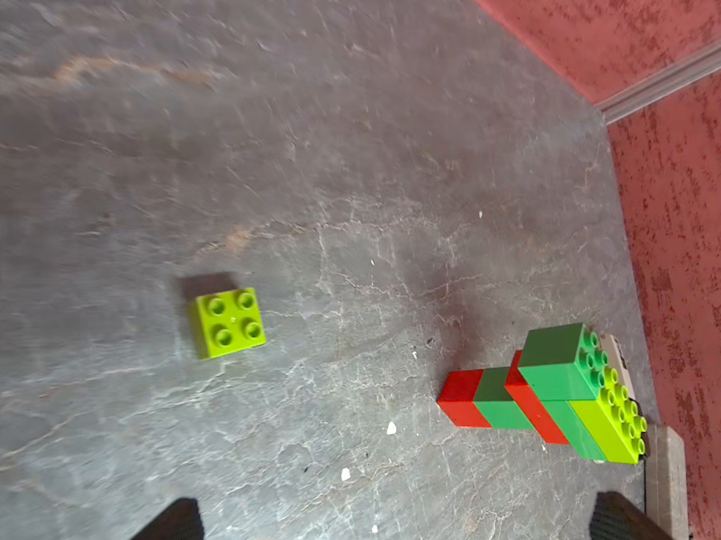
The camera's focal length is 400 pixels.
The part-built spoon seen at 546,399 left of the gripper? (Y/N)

N.

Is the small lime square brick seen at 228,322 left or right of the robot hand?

Pretty sure it's left.

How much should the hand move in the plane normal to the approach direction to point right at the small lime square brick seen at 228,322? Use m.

Move the gripper 0.092 m left and 0.027 m down.

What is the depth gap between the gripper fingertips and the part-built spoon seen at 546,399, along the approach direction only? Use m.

Looks like 0.144 m.

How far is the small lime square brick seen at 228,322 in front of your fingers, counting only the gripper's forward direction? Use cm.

I'd say 12.6 cm.

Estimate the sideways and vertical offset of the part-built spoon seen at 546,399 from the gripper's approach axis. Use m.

To line the gripper up with the part-built spoon seen at 546,399 in its own frame, it should move 0.099 m right and 0.094 m down.

